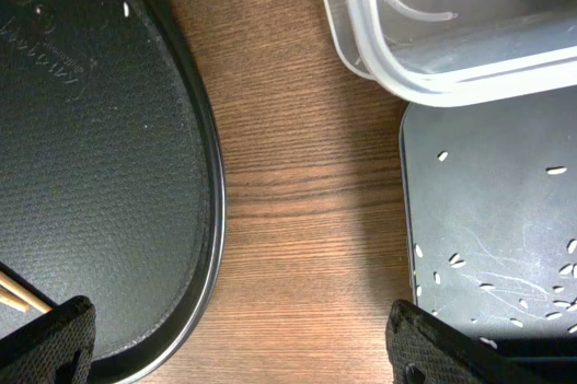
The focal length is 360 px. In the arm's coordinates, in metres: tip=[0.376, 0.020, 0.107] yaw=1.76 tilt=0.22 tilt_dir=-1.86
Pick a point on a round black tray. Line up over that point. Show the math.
Round black tray: at (58, 161)
Where the gripper would land: (280, 183)
Error right in the picture ≈ -0.138 m
Error up in the picture ≈ 0.006 m
Picture right, in the arm's axes = (cos(yaw), sin(yaw)) = (cos(1.76), sin(1.76)) = (-0.188, 0.982)
Picture up, in the arm's axes = (-sin(yaw), cos(yaw)) = (-0.982, -0.188)
Move = error right × picture right + error up × picture up = -0.138 × (-0.188, 0.982) + 0.006 × (-0.982, -0.188) = (0.020, -0.137) m
New position = tip + move = (0.376, 0.020) + (0.020, -0.137) = (0.396, -0.117) m
Distance to move = √(0.020² + (-0.137)²) = 0.138 m
Already lined up (within 0.02 m)? 0.138 ≥ 0.02, so no
